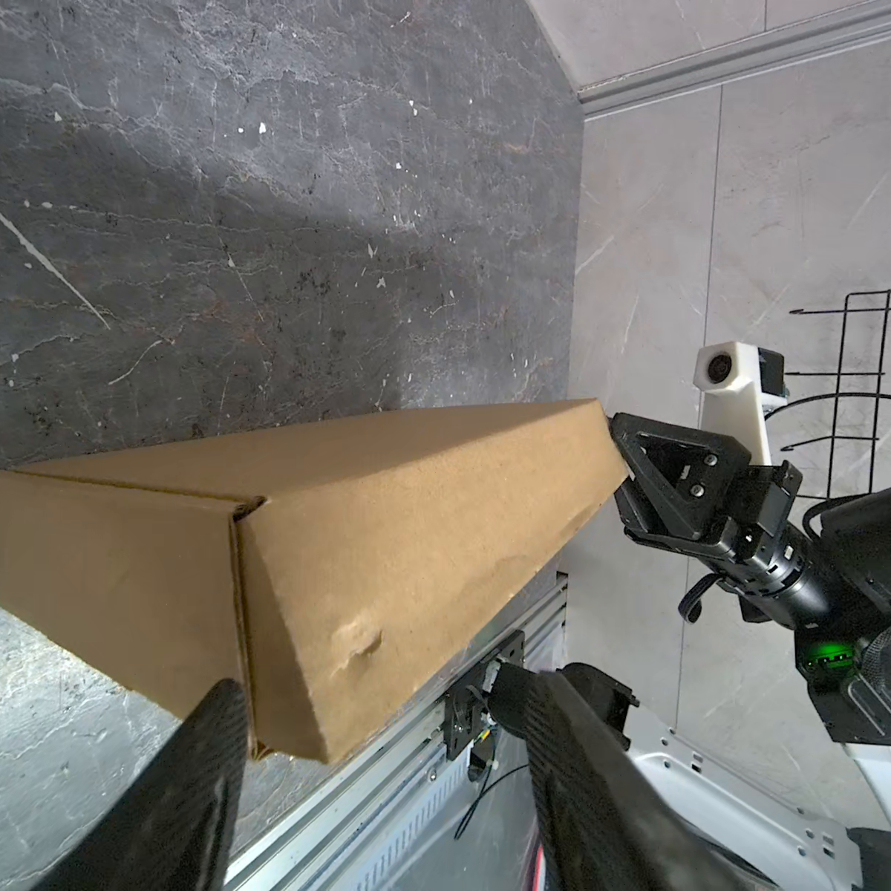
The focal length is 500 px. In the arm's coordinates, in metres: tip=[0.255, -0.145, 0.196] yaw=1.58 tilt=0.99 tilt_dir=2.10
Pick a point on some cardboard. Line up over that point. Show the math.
Cardboard: pixel (303, 561)
Going straight down, the gripper lands at: (318, 681)
Error right in the picture ≈ 0.002 m
Error up in the picture ≈ 0.022 m
Picture right, in the arm's axes = (cos(yaw), sin(yaw)) = (cos(1.58), sin(1.58)) = (-0.009, 1.000)
Picture up, in the arm's axes = (-sin(yaw), cos(yaw)) = (-1.000, -0.009)
Move = error right × picture right + error up × picture up = 0.002 × (-0.009, 1.000) + 0.022 × (-1.000, -0.009) = (-0.022, 0.002) m
New position = tip + move = (0.255, -0.145) + (-0.022, 0.002) = (0.233, -0.143) m
Length of the move = √((-0.022)² + 0.002²) = 0.022 m
Already lined up (within 0.02 m)? 0.022 ≥ 0.02, so no
